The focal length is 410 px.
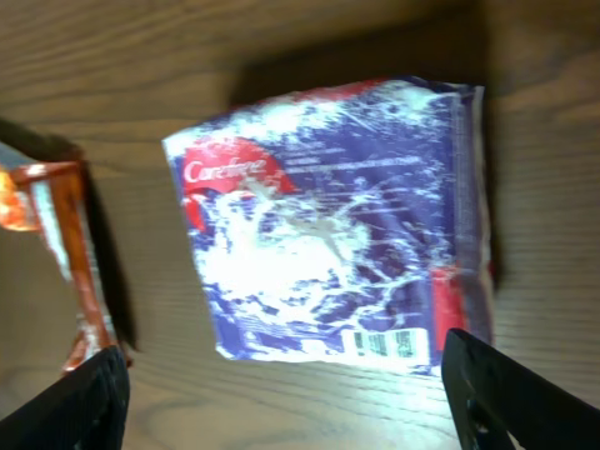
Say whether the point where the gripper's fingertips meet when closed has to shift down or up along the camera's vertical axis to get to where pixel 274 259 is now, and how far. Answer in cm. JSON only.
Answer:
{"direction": "up", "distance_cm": 2.0}

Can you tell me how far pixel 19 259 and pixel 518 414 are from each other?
39.8 centimetres

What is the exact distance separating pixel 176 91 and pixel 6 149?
15.9cm

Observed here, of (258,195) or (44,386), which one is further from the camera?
(44,386)

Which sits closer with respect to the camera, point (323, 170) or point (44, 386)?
point (323, 170)

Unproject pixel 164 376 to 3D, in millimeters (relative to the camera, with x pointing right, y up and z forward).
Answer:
(-109, -121, 317)

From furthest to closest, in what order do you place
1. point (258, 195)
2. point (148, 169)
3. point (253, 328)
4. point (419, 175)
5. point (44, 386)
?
point (44, 386)
point (148, 169)
point (253, 328)
point (258, 195)
point (419, 175)

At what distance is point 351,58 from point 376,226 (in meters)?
0.09

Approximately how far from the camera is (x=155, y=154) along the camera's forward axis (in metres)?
0.25

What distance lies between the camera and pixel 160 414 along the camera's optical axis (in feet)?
1.10

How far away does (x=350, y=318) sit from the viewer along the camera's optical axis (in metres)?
0.16

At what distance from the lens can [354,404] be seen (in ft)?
0.83

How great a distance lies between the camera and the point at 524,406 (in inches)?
2.60

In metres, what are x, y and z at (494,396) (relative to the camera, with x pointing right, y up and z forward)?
(0.034, -0.031, 0.074)

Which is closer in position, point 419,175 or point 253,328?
point 419,175

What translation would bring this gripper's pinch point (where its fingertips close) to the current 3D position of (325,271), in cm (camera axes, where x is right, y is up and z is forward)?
(1.6, 1.6, 6.5)

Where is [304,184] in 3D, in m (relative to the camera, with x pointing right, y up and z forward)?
(0.001, 0.016, 0.156)

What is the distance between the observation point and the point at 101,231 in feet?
0.96

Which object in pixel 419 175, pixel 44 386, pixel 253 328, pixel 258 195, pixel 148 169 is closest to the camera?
pixel 419 175

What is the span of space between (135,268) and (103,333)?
55mm

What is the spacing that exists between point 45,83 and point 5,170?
67mm

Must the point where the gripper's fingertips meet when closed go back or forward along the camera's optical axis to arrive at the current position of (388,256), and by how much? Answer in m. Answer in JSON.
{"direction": "forward", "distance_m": 0.057}

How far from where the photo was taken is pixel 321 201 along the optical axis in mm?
155

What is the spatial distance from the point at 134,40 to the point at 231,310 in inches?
6.60

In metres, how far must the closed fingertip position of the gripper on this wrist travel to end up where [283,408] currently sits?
0.20

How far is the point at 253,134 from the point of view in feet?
0.53

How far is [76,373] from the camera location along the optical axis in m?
0.07
